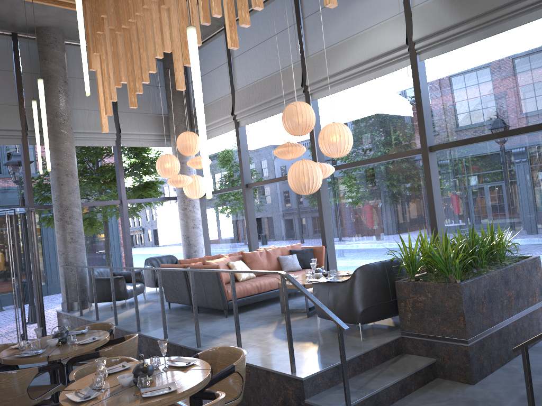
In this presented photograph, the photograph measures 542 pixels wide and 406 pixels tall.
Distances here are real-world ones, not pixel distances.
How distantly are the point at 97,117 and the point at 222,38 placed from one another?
308 cm

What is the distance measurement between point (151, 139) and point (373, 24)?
5.71m

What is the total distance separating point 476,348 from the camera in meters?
4.24

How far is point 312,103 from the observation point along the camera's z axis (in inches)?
314

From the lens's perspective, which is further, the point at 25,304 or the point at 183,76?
the point at 25,304

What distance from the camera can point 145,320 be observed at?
700 centimetres

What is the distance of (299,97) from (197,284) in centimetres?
364

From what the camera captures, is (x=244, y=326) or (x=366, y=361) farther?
(x=244, y=326)

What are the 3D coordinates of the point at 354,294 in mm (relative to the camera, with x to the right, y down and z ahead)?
(835, 914, 4699)

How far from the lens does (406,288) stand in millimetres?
4618

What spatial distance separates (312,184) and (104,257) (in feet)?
46.4

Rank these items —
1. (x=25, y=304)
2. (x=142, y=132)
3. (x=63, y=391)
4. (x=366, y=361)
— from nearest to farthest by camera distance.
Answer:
(x=63, y=391) → (x=366, y=361) → (x=142, y=132) → (x=25, y=304)

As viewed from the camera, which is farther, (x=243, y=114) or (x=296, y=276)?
(x=243, y=114)

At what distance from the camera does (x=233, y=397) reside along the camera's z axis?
3.85m

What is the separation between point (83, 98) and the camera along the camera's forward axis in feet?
31.8

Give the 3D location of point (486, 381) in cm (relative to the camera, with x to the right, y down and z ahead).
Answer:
(193, 160, 420)

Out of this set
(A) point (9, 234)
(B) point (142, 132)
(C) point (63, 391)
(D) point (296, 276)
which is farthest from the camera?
(B) point (142, 132)

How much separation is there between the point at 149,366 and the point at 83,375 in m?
0.92

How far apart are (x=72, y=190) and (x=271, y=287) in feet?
14.5

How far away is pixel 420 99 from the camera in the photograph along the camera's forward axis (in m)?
6.38

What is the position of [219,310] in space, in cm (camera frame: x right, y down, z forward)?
(-77, 163, 709)

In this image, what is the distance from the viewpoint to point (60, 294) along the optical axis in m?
16.6

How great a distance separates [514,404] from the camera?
12.1ft
